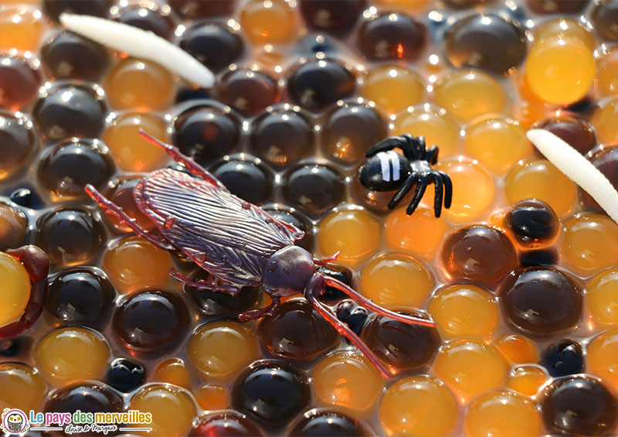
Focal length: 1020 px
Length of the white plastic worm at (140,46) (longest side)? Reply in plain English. In real life, the white plastic worm at (140,46) is about 1.5 in long.
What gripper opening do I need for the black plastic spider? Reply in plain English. To fit around the black plastic spider, the fingers should spread 0.6 in.
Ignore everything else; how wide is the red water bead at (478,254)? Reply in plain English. The width across the red water bead at (478,254) works out to 0.6 in.
